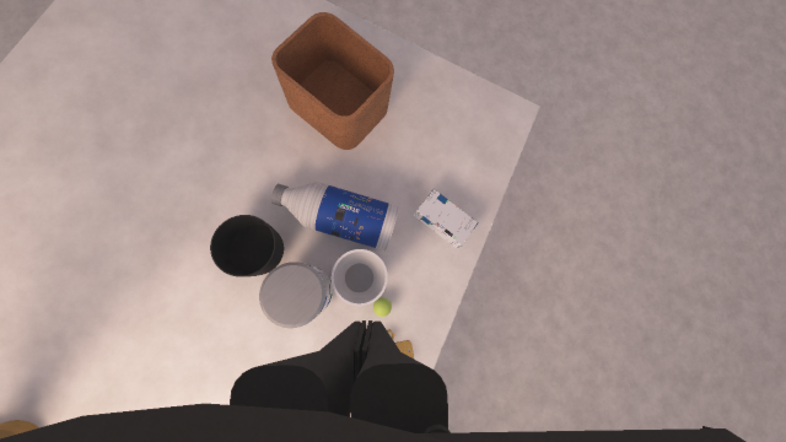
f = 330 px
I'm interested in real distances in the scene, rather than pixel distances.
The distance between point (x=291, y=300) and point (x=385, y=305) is 5.5 inches.
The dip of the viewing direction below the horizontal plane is 78 degrees.
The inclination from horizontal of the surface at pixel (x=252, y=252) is 0 degrees.
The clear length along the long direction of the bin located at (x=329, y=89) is 5.1 inches.
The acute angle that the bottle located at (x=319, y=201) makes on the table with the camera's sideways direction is 16 degrees.
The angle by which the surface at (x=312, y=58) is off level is 90 degrees.
